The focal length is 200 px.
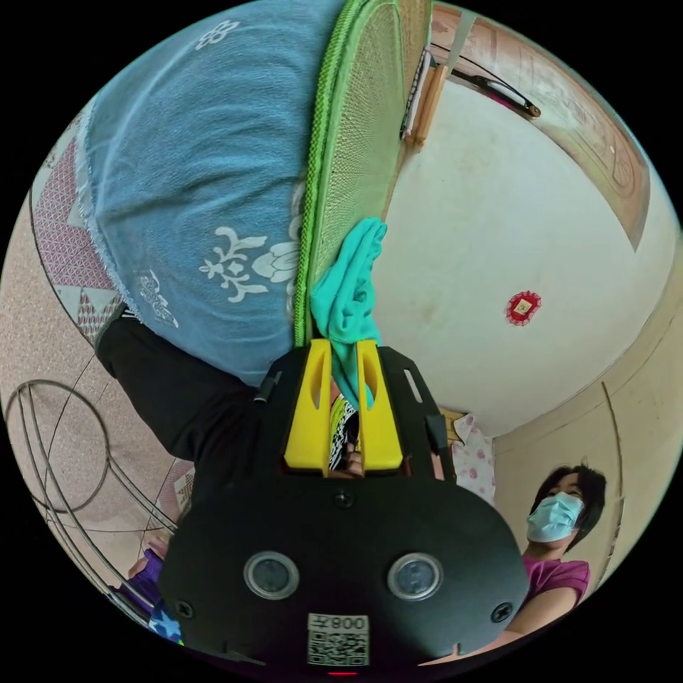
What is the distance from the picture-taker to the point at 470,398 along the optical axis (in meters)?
2.637

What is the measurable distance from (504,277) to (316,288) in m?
1.864

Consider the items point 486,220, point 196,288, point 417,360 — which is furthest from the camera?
point 417,360

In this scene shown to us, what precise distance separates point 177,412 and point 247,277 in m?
0.280

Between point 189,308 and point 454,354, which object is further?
point 454,354

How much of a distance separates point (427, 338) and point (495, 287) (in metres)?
0.891

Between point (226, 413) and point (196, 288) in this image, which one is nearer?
point (196, 288)

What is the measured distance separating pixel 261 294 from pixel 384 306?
1829 millimetres

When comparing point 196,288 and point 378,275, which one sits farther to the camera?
point 378,275

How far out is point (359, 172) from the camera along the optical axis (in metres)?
0.257

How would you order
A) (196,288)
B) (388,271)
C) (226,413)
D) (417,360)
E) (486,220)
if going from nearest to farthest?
(196,288) → (226,413) → (486,220) → (388,271) → (417,360)

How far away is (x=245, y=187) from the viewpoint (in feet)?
0.364

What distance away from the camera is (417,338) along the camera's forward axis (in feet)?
6.911

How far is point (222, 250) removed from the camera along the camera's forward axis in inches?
5.89

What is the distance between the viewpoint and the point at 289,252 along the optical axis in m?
0.167

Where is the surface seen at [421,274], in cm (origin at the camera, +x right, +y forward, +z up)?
(66.7, 157.7, 62.1)

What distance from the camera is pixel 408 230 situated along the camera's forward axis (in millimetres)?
1346

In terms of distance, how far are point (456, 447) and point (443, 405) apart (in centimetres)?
69.6

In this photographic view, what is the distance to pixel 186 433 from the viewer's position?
9.99 inches

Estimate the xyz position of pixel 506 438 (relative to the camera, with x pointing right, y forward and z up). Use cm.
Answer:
(345.9, 314.0, -193.6)

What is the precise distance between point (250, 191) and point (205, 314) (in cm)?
16.4

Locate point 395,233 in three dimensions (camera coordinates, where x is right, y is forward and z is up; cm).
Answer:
(40.2, 138.9, 88.8)

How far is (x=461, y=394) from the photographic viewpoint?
2.634 m
